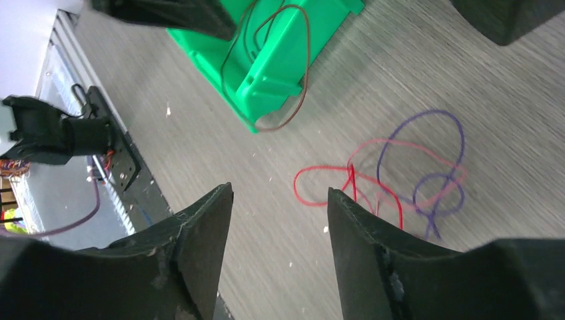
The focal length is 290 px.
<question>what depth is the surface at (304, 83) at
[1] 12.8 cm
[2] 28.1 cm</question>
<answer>2</answer>
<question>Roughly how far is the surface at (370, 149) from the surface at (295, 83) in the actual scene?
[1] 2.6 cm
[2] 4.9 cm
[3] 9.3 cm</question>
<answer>3</answer>
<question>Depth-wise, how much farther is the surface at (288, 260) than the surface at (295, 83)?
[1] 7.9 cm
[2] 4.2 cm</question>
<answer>2</answer>
